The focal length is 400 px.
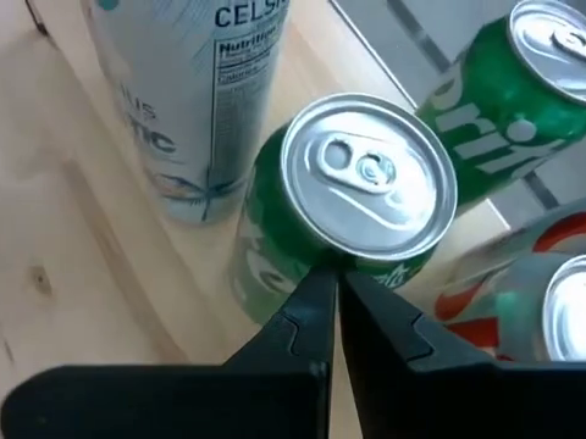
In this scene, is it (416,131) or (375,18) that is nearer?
(416,131)

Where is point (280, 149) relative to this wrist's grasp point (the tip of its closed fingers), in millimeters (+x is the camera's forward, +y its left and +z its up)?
(5, 18, 38)

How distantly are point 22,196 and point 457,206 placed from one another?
10.55 inches

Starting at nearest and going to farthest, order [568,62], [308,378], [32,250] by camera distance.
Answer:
1. [308,378]
2. [568,62]
3. [32,250]

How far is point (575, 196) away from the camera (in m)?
1.439

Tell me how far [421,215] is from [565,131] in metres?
0.092

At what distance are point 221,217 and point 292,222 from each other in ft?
0.388

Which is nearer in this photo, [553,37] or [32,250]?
[553,37]

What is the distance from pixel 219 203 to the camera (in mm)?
200

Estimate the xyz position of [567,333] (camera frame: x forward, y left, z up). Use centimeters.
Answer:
(11.0, -7.8, -3.3)

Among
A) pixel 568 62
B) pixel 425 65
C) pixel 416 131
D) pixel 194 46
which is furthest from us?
pixel 425 65

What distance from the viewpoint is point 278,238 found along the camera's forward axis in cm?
11.7

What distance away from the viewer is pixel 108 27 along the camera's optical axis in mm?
108

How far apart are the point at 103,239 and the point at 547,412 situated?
26.5 centimetres

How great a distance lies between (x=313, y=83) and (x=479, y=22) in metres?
1.830

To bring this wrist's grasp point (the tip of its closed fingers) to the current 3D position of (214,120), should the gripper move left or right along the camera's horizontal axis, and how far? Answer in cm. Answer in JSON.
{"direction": "left", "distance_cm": 4.1}

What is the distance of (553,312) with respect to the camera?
0.368 ft

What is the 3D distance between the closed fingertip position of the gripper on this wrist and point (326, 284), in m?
0.022

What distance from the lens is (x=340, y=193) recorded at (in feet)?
0.361

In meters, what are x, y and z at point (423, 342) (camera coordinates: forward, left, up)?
(0.063, -0.021, -0.020)

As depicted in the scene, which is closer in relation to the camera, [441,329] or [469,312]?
[441,329]

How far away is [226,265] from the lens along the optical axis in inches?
8.67

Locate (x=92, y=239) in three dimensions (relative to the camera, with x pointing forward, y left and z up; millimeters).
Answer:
(256, 127, -13)

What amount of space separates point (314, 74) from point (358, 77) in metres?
0.034

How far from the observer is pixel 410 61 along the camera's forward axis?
1.543 metres

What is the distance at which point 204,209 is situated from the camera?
0.201m

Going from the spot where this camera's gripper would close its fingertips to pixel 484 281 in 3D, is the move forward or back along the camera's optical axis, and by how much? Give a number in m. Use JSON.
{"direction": "forward", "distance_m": 0.028}
